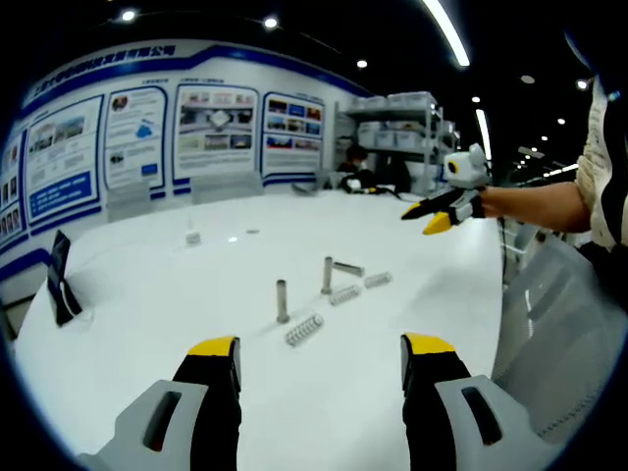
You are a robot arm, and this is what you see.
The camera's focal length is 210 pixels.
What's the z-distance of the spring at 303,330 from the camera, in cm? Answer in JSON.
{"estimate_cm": 23.0}

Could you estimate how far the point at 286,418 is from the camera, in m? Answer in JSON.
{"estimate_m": 0.126}

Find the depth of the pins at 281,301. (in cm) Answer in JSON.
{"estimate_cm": 23.3}

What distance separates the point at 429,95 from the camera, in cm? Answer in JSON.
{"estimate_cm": 168.7}

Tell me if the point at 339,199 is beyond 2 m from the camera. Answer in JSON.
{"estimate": false}

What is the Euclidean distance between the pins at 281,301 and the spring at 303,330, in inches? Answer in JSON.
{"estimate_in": 1.7}

